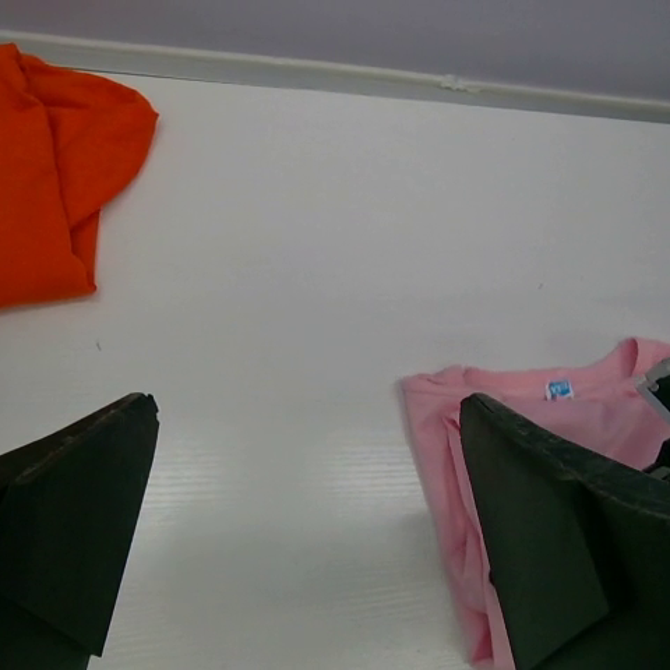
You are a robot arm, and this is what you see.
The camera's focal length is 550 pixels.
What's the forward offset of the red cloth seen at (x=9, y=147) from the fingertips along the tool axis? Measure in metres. Roughly 0.271 m.
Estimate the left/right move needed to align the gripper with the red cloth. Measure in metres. Left: 0.223 m.
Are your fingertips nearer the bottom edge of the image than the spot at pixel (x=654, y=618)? No.
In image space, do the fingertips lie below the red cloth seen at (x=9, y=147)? Yes.
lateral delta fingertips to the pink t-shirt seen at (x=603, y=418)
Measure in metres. Right: 0.222 m.
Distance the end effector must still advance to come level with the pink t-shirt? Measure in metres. Roughly 0.141 m.
